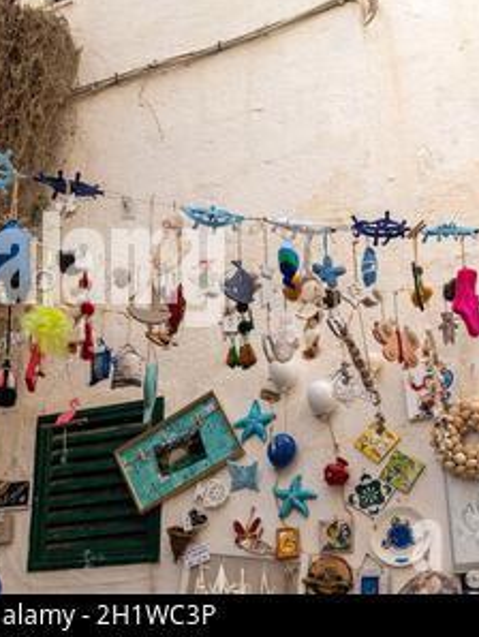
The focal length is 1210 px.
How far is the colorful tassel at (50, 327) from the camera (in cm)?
600.4
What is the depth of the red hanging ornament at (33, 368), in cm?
612.1
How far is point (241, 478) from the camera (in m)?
6.16
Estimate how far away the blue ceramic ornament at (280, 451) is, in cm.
604.7
